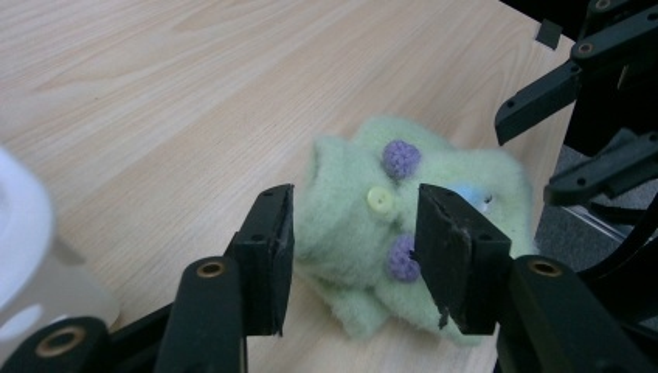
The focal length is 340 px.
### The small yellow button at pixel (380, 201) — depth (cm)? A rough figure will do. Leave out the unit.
13

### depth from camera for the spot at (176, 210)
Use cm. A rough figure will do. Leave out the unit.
15

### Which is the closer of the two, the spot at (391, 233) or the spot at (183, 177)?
spot at (391, 233)

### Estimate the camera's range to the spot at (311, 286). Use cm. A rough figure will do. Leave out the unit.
15

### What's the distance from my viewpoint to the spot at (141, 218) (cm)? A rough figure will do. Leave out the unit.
15

